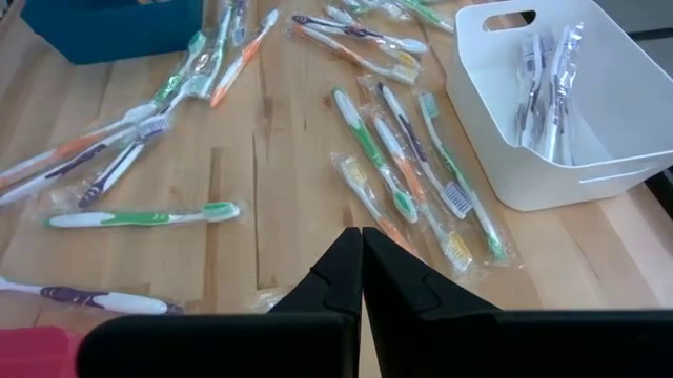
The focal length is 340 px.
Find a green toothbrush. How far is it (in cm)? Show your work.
Position in the image: (218, 211)
Endpoints: (45, 225), (239, 210)
Apparent span = sqrt((239 - 45)**2 + (225 - 210)**2) = 195 px
Real span ~ 18.2 cm
Distance from the camera = focal length * real span / apparent span = 340 * 18.2 / 195 = 31.7 cm
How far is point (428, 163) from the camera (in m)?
0.33
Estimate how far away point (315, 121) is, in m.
0.36
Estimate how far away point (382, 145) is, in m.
0.34
